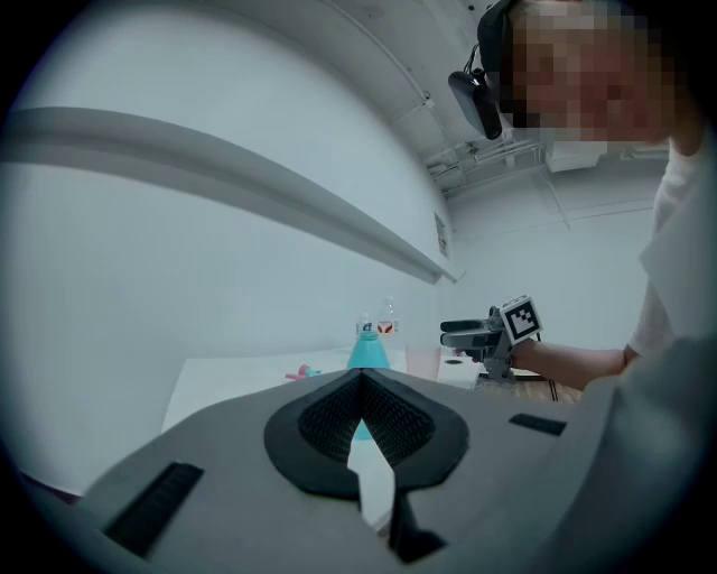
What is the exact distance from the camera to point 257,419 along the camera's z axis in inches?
1.86

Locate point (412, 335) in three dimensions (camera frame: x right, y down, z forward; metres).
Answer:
(0.470, 0.429, 1.443)

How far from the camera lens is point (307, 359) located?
1.897 feet

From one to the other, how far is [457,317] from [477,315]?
0.968ft

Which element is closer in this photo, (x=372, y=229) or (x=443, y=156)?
(x=372, y=229)

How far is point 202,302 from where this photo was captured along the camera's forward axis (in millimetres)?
453

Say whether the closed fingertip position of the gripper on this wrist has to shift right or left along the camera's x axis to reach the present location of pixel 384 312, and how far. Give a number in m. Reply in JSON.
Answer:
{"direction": "right", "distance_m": 0.076}

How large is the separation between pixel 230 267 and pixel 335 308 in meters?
0.520

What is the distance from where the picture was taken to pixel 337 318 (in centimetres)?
87.1

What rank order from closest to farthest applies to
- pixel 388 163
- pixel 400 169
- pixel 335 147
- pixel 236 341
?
pixel 236 341 < pixel 335 147 < pixel 388 163 < pixel 400 169

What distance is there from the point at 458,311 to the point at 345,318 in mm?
2096

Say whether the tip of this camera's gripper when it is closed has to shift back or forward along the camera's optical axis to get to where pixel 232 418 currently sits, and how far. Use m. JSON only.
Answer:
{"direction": "back", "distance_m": 0.065}

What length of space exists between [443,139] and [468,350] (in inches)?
101.70

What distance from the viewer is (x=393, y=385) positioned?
81mm

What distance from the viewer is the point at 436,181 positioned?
229.3 centimetres

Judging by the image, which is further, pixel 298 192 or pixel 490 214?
pixel 490 214

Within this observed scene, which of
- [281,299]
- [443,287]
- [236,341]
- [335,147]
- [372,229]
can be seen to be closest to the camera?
[236,341]

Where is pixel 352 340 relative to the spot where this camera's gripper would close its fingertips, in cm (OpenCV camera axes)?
(-5.2, 24.2, 81.4)

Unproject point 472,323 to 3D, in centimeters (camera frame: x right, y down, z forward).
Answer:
(25.3, 8.1, 33.8)

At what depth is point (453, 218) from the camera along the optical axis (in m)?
2.541

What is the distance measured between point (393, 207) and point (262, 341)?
3.743 feet

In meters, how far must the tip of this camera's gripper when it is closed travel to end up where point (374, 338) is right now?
0.118

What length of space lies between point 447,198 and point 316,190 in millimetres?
2828

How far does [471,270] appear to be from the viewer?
2270mm

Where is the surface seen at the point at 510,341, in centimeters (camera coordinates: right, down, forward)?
(26.2, 9.4, 23.1)

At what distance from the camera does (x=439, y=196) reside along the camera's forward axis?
2.280 meters
